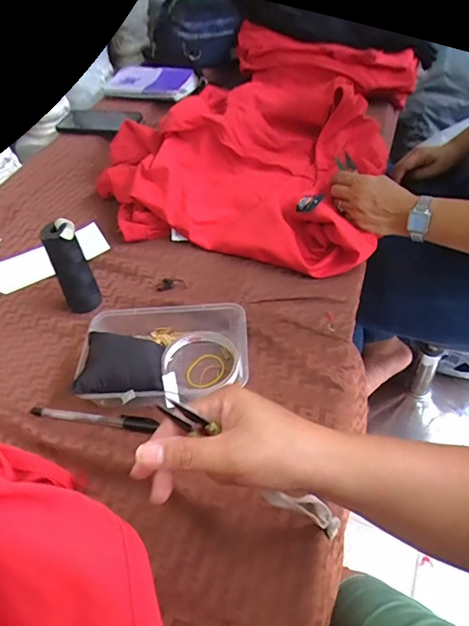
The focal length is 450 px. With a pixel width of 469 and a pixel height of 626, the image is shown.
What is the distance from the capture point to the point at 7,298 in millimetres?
592

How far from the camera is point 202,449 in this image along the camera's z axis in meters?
0.268

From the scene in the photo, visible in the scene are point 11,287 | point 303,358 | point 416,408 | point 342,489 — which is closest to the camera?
point 342,489

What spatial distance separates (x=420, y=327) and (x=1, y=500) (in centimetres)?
65.8

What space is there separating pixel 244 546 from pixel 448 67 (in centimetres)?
151.9

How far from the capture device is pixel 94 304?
573mm

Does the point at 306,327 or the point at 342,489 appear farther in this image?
the point at 306,327

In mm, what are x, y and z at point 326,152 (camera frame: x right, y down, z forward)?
(161, -282, 796)

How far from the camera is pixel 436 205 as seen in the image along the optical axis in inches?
23.68

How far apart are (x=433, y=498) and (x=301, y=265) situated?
1.165 ft

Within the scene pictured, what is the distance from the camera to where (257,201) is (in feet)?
2.192

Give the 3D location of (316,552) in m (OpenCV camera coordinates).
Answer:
(0.066, 0.192, 0.363)

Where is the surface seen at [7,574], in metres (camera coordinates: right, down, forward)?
(-0.115, 0.132, 0.229)

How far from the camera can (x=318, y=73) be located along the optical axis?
38.33 inches

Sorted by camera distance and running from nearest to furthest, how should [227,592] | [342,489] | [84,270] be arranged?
[342,489] → [227,592] → [84,270]

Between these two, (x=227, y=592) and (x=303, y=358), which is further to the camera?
(x=303, y=358)

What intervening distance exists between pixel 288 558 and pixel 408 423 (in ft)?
2.752

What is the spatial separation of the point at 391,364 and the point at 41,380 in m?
0.736

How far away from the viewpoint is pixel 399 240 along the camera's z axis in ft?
2.132

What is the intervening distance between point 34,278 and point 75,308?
97 mm

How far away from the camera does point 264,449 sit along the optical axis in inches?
10.61

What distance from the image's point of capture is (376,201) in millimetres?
627

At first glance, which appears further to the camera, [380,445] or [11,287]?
[11,287]
